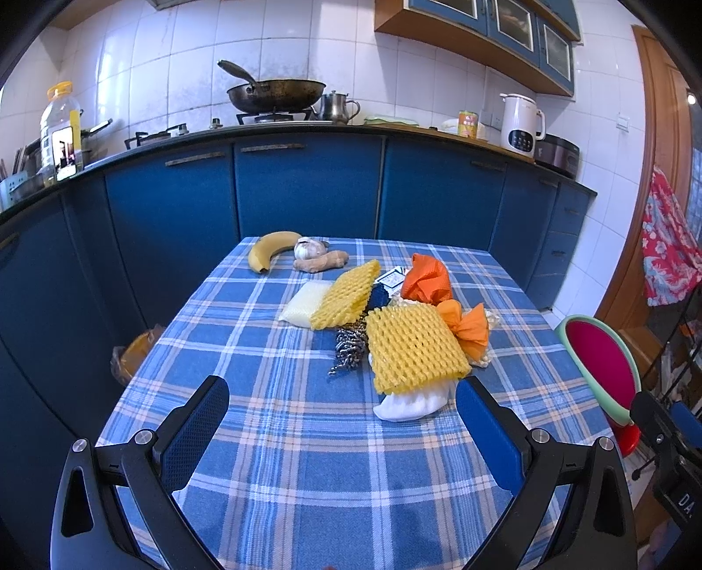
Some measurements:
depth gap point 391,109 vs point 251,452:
801 mm
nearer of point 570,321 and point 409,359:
point 409,359
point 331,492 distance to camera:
163 mm
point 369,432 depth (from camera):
209 mm
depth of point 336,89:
888 mm
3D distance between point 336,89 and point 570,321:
1151 mm
